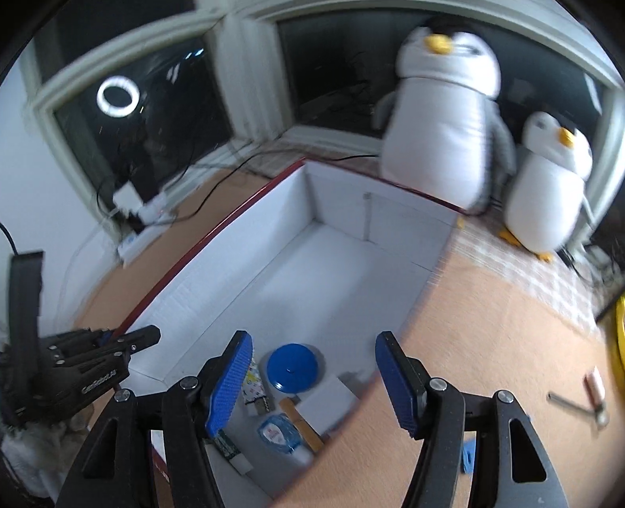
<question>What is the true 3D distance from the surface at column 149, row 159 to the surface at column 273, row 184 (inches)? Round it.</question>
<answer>Estimated: 12 inches.</answer>
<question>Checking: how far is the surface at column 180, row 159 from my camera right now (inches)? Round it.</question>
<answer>The surface at column 180, row 159 sits about 19 inches away.</answer>
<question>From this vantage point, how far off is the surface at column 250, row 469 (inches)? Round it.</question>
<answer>6 inches.</answer>
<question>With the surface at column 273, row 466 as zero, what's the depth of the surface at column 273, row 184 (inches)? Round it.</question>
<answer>That's about 4 inches.</answer>
